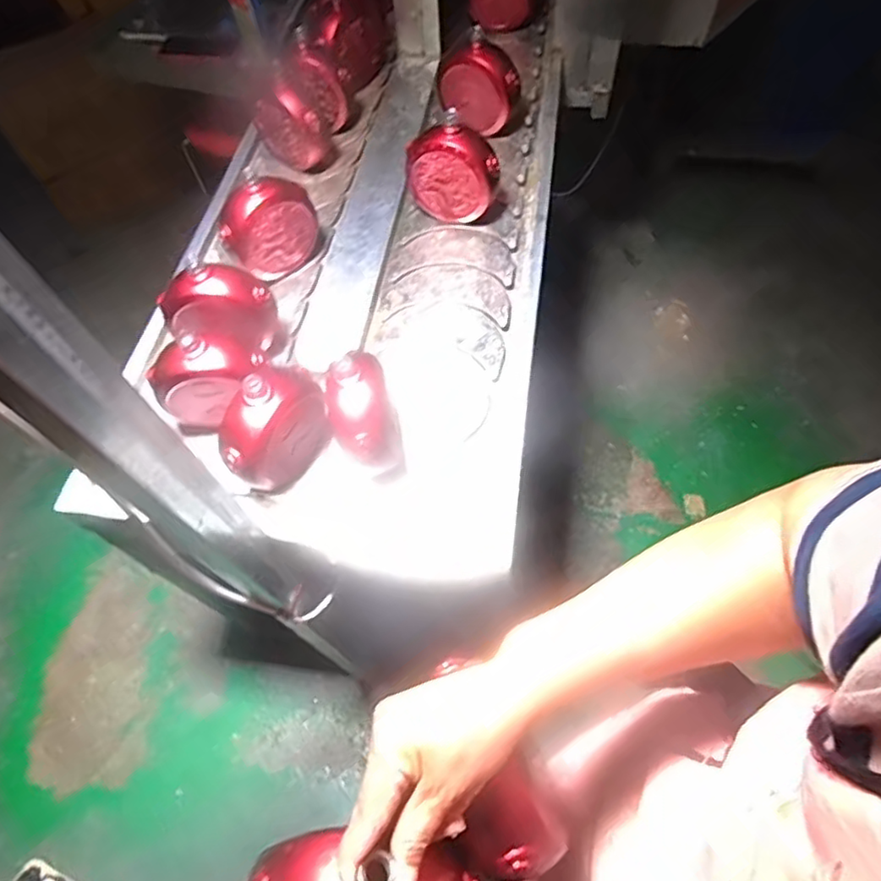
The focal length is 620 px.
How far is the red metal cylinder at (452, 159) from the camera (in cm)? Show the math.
Edge pixels: (414, 139), (487, 211)
Real size ≈ 15.1 cm
Size in the image = √((487 − 414)² + (211 − 139)²) = 103 px
Depth = focal length × real size ÷ size in the image = 620 × 15.1 ÷ 103 = 90.9 cm
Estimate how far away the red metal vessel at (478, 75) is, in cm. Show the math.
Edge pixels: (445, 56), (510, 118)
Real size ≈ 14.4 cm
Size in the image = √((510 − 445)² + (118 − 56)²) = 90 px
Depth = focal length × real size ÷ size in the image = 620 × 14.4 ÷ 90 = 99.2 cm
